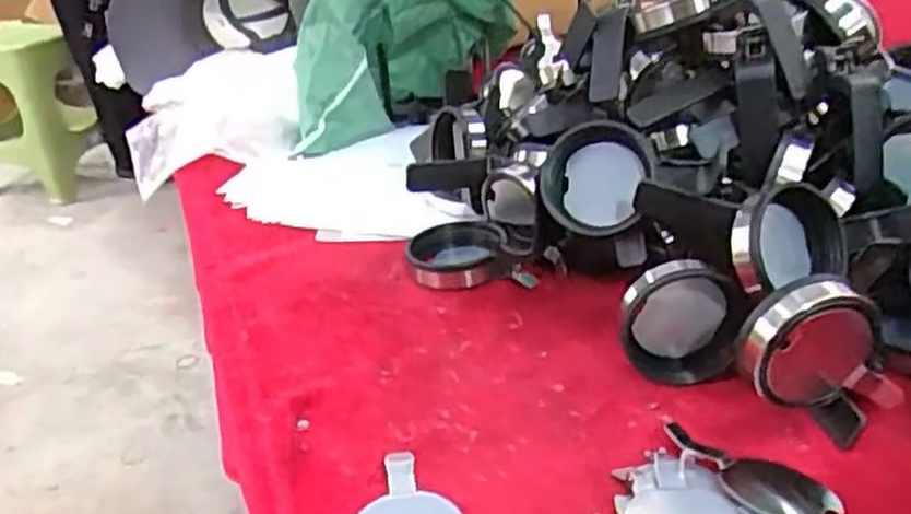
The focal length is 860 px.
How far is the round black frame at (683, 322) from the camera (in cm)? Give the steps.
Endpoints: (683, 259), (683, 385)
Actual size ≈ 7.0 cm
Apparent size = 385 - 259 = 126 px
Distance = focal length * actual size / apparent size = 860 * 7.0 / 126 = 47.8 cm
